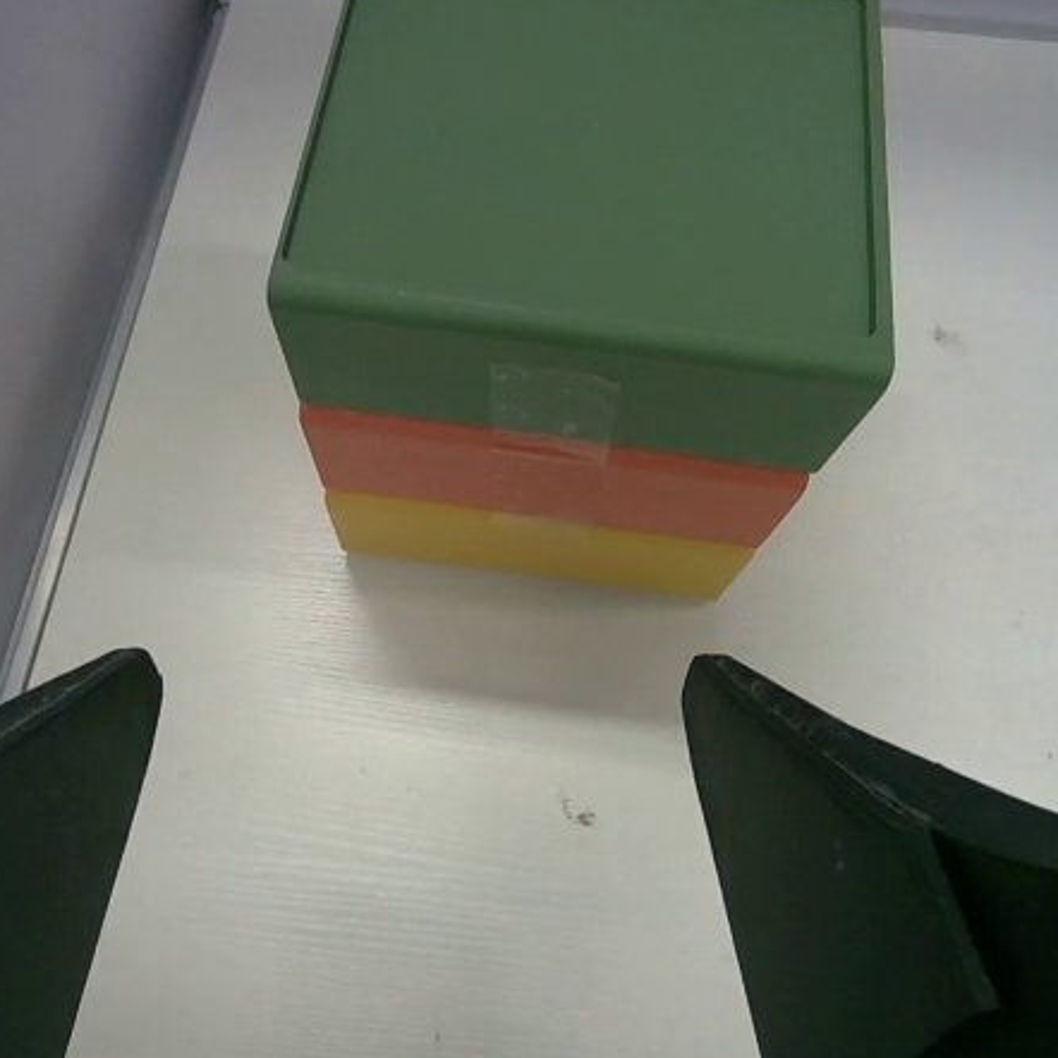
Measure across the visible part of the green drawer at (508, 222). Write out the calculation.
Real size ≈ 19.4 cm
Opposite edges: (288, 222), (886, 222)
Apparent size = 886 − 288 = 598 px
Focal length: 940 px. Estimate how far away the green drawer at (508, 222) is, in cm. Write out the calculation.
Depth = focal length × real size ÷ apparent size = 940 × 19.4 ÷ 598 = 30.5 cm
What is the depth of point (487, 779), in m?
0.451
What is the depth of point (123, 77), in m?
0.580
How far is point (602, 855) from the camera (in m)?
0.437
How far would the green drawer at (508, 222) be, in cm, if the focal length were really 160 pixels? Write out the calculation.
Depth = focal length × real size ÷ apparent size = 160 × 19.4 ÷ 598 = 5.2 cm
